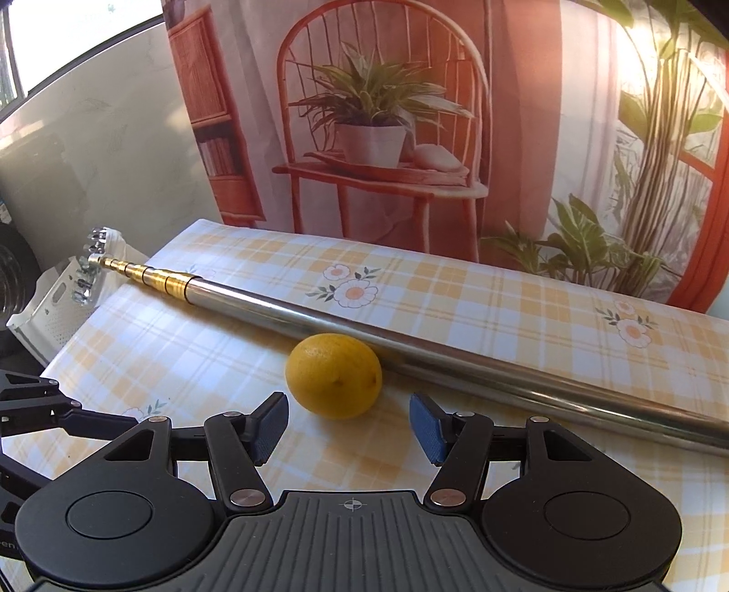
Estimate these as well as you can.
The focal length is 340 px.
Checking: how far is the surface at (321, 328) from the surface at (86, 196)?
Around 1.22 m.
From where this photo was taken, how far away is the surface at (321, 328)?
0.25 m.
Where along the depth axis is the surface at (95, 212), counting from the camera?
I'd say 0.95 m.
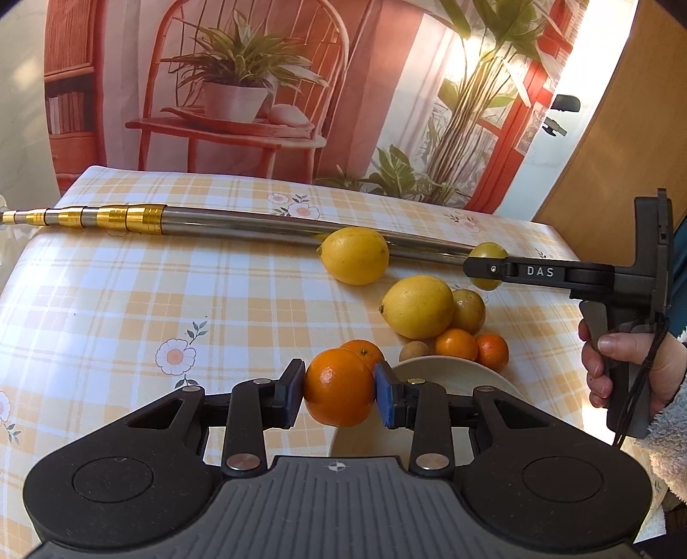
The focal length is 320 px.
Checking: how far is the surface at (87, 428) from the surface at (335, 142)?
Around 0.69 m.
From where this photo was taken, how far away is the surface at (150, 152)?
0.61 m.
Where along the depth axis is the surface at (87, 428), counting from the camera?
I'd say 0.15 m.
